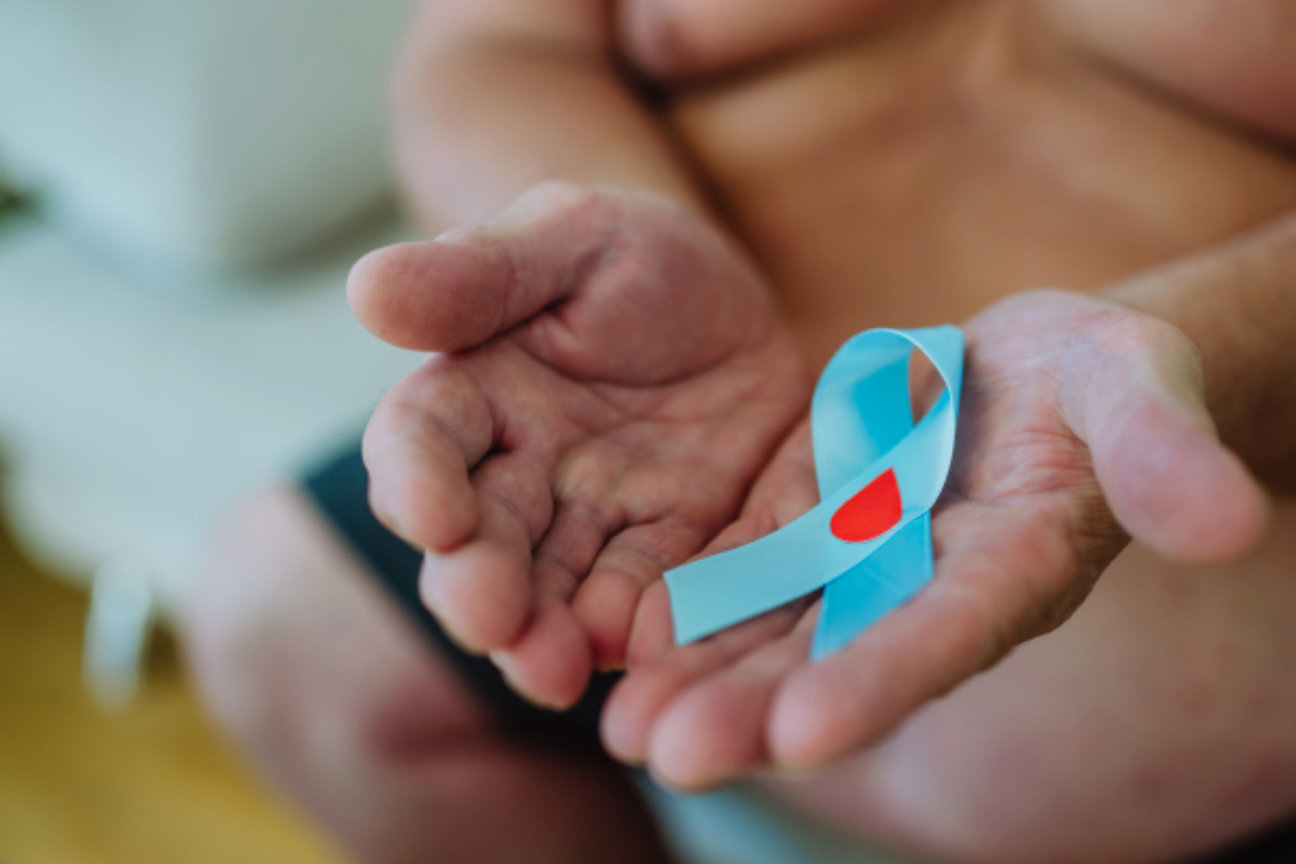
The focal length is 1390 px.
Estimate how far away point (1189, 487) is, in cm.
22.9
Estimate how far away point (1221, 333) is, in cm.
33.1
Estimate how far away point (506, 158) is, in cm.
43.7
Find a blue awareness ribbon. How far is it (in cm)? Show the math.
Pixel: (847, 478)
Opposite edges: (687, 642), (960, 331)
Apparent span = sqrt((960 - 687)^2 + (642 - 331)^2) = 414 px
True span: about 8.8 cm
Distance = focal length * true span / apparent span = 1390 * 8.8 / 414 = 29.5 cm
